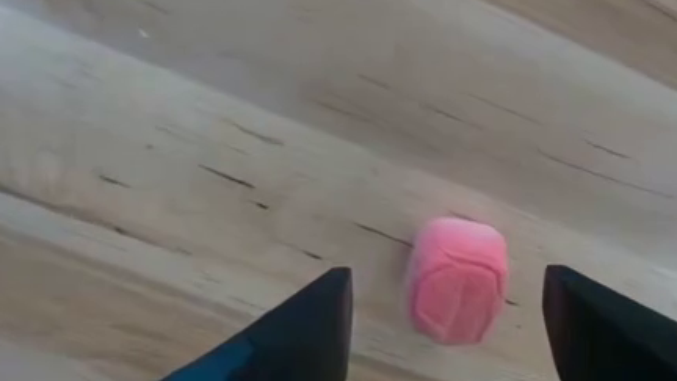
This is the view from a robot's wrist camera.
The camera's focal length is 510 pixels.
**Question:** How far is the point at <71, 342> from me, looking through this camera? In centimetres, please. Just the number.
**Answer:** 15.1

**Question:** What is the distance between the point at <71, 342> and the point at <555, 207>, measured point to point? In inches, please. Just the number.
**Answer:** 5.4

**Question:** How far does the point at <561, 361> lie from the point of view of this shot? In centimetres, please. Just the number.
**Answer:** 9.1

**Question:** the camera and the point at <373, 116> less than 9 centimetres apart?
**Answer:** No.

